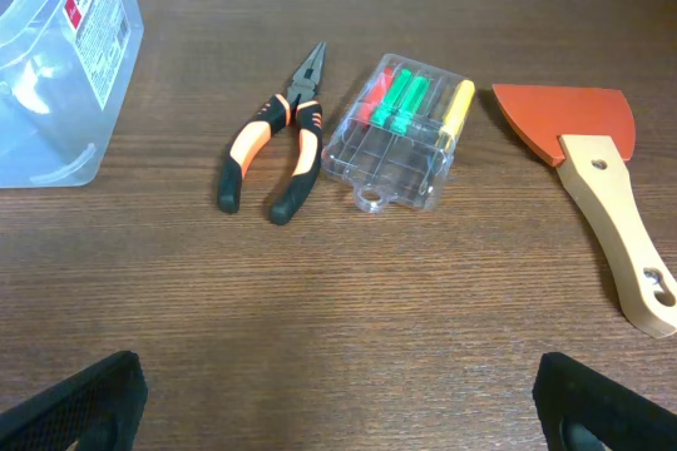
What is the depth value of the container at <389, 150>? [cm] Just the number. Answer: 26.1
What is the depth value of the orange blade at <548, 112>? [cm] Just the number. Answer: 27.7
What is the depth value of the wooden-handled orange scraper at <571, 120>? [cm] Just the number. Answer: 27.3
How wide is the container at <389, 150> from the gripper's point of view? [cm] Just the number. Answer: 7.4
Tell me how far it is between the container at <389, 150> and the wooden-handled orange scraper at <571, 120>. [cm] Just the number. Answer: 12.7
